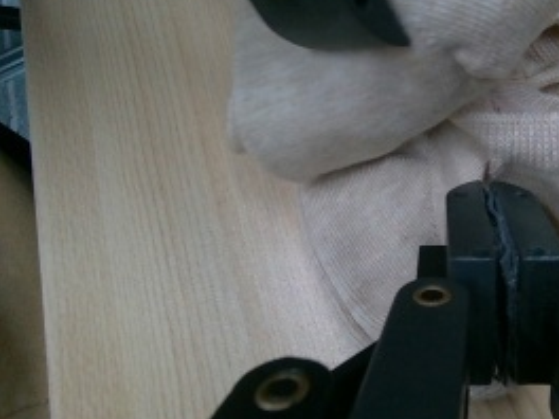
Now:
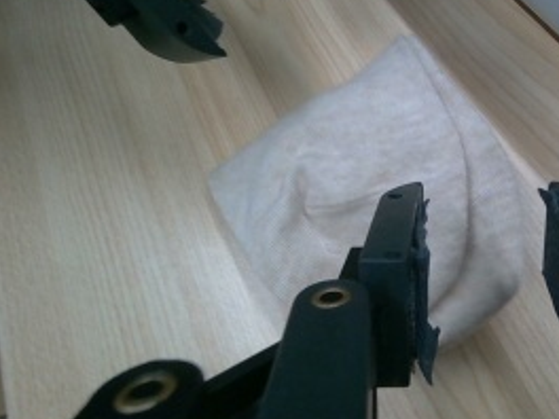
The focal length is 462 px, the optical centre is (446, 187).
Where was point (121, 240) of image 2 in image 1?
[177, 234]
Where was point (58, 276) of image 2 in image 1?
[109, 272]
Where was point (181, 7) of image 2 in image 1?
moved
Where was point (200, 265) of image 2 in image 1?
[265, 276]
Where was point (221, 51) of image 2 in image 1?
moved
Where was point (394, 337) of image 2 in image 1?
on the gripper
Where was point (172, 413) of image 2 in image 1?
on the gripper
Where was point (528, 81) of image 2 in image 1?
out of view
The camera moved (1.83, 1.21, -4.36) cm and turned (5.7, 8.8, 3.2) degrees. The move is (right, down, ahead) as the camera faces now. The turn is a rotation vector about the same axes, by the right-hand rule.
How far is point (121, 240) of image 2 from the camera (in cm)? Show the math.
Match in image 1: (177, 234)
Lens distortion: small
With the camera's turn undone = (177, 234) rotated by (-5.7, -8.8, -3.2) degrees = (70, 308)
Parallax in y = 308 - 240 = 68 px
Pixels from centre = 308 - 187 = 121 px
Depth = (focal length · move down - pixels from centre · move ahead) / parallax = (462 · 1.21 - 121 · (-4.36)) / 68 = (559.02 - (-527.56)) / 68 = 1086.58 / 68 = 16.0 cm
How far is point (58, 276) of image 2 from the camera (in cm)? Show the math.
Match in image 1: (109, 272)
Lens distortion: small
With the camera's turn undone = (109, 272) rotated by (-5.7, -8.8, -3.2) degrees = (-19, 361)
Parallax in y = 361 - 276 = 85 px
Pixels from centre = 361 - 187 = 174 px
Depth = (focal length · move down - pixels from centre · move ahead) / parallax = (462 · 1.21 - 174 · (-4.36)) / 85 = (559.02 - (-758.64)) / 85 = 1317.66 / 85 = 15.5 cm
